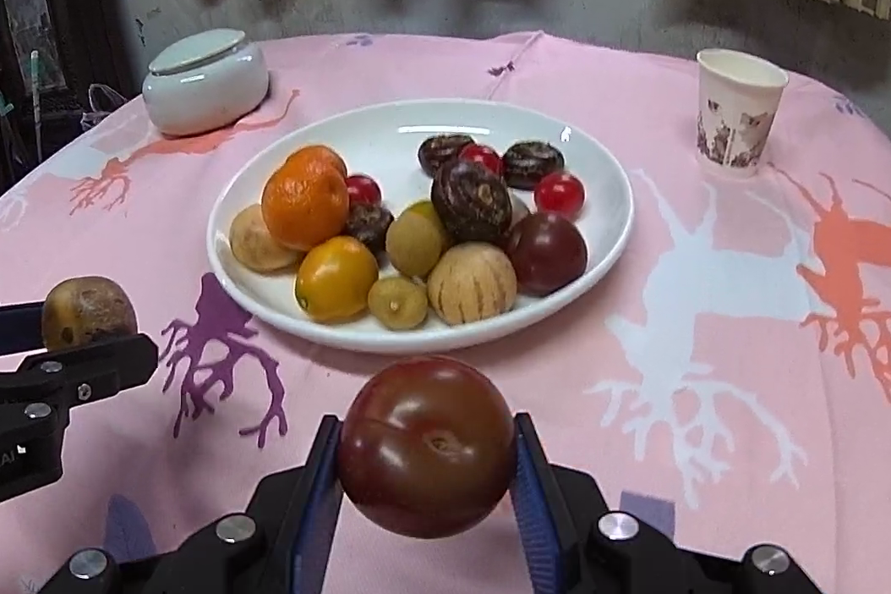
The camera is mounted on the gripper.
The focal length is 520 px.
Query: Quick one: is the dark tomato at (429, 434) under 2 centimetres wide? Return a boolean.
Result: false
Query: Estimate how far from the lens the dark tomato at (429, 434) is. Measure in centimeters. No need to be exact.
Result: 10 centimetres
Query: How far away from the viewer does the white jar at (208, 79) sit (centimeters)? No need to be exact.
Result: 44 centimetres
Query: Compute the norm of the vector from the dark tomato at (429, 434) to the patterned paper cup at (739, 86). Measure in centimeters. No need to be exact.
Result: 33 centimetres
